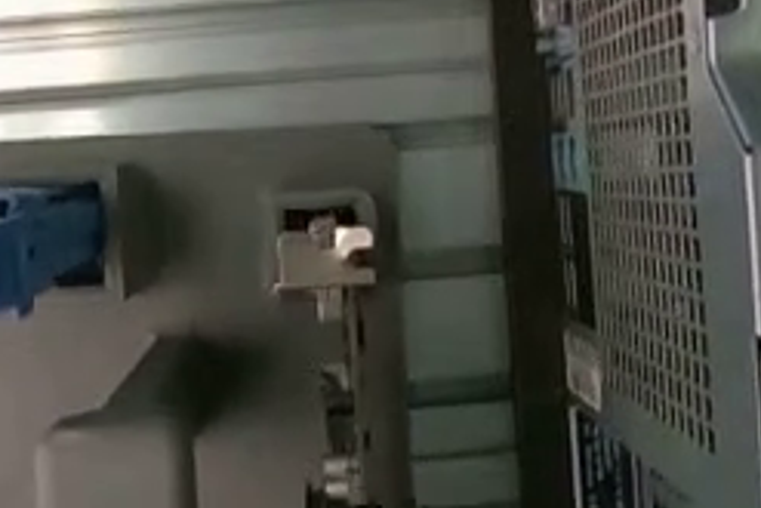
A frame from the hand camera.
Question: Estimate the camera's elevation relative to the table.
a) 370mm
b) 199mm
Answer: a

